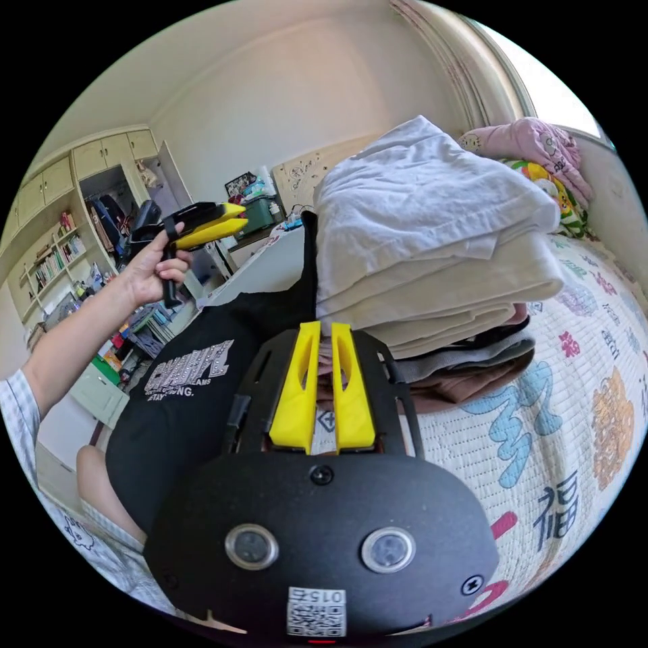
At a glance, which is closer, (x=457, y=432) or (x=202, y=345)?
(x=457, y=432)

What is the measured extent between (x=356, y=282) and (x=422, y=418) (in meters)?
0.223

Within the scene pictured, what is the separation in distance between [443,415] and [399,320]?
0.550 feet

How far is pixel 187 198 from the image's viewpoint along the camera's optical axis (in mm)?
2211

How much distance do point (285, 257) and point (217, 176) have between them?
8.508ft

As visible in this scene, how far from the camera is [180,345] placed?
0.657 meters

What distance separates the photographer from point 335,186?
331mm

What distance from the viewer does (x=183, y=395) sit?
0.412 m

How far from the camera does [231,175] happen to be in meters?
2.058

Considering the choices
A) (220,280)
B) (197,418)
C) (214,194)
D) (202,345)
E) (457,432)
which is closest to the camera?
(457,432)

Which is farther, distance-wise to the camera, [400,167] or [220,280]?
[220,280]

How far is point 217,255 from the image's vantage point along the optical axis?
2313 millimetres

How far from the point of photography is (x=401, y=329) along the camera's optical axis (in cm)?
24.2

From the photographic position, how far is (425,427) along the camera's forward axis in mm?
241

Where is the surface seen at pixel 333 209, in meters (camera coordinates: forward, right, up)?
(0.276, 0.012, 0.198)

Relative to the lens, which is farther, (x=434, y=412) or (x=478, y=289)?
(x=434, y=412)

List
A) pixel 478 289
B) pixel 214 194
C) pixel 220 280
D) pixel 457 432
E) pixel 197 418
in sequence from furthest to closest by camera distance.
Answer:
pixel 220 280 → pixel 214 194 → pixel 197 418 → pixel 457 432 → pixel 478 289

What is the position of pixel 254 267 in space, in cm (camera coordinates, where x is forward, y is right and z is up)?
(113.3, -46.0, 40.5)

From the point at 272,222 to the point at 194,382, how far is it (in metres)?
2.438

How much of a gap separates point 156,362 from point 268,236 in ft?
5.673

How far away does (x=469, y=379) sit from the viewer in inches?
9.55

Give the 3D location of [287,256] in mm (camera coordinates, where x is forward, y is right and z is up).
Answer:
(1032, -220, 428)

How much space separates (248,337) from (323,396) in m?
0.299
